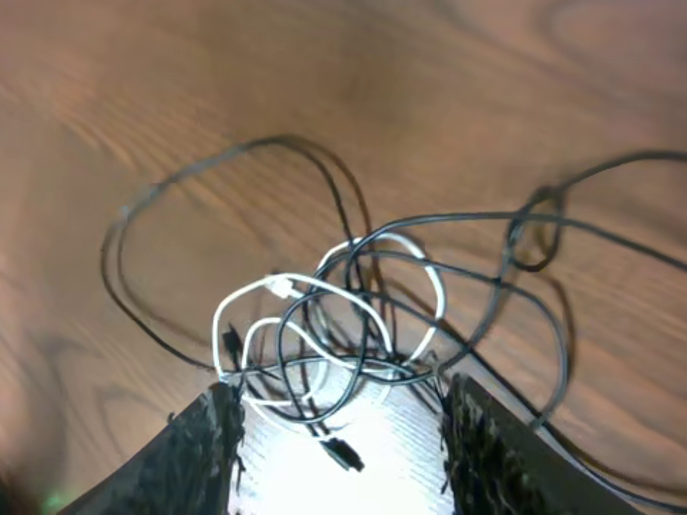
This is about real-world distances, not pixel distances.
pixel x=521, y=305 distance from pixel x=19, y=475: 21.4 inches
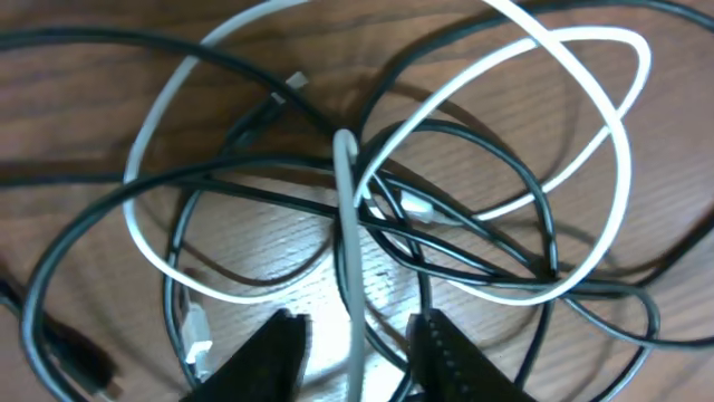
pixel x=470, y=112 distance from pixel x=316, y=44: 2.7 inches
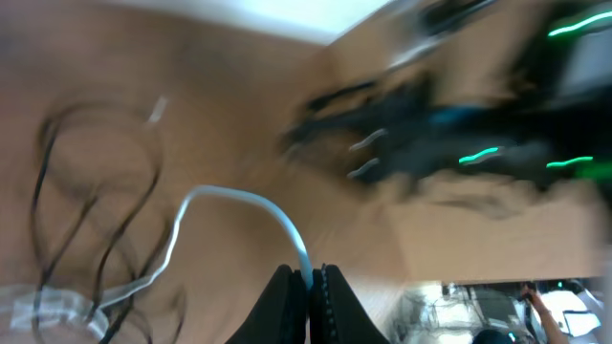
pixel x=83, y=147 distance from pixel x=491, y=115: 17.4 inches
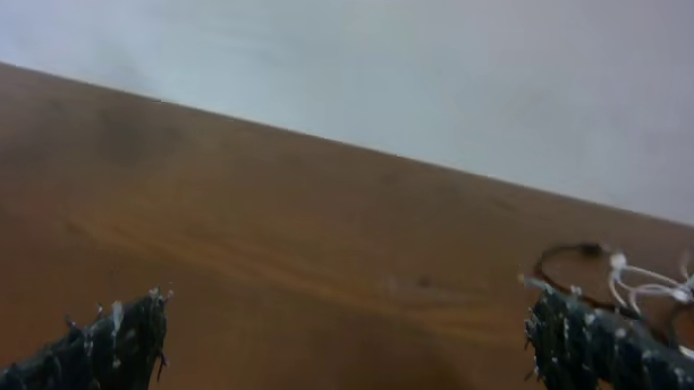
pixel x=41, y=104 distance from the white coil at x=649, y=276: 34.5 inches
